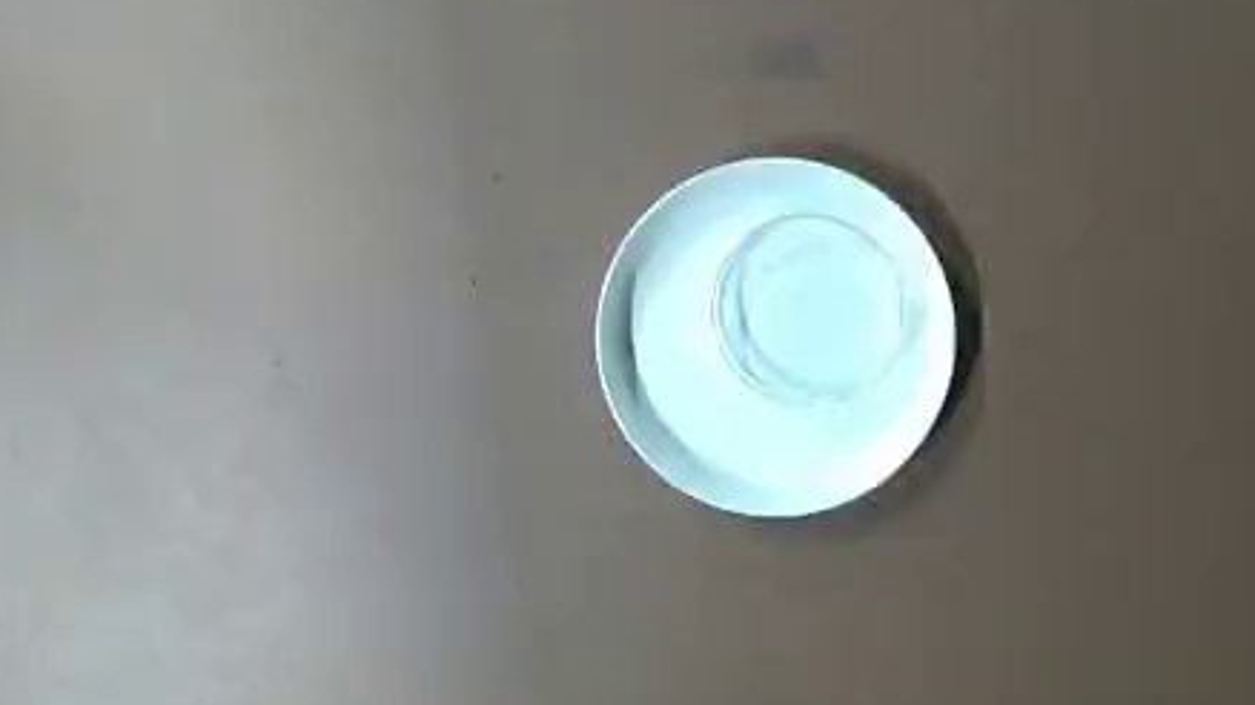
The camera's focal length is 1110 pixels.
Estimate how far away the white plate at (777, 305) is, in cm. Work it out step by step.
Physical size ≈ 18.5 cm
Opposite edges: (597, 336), (955, 336)
Size in the image = 955 − 597 = 358 px
Depth = focal length × physical size ÷ size in the image = 1110 × 18.5 ÷ 358 = 57.4 cm
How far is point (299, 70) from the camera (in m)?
0.569
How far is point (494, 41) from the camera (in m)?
0.566
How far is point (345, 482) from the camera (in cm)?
60.2
